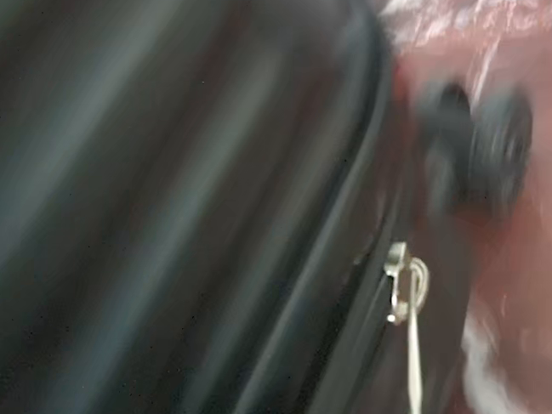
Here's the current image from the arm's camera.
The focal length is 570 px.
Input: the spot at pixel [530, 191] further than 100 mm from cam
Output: yes
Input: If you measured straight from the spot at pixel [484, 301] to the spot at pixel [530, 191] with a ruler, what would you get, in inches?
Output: 2.1 in
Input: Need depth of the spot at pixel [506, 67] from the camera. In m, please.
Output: 0.284 m
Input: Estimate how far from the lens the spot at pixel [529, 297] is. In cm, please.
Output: 22.3 cm
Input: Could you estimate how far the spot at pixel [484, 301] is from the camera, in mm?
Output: 231 mm
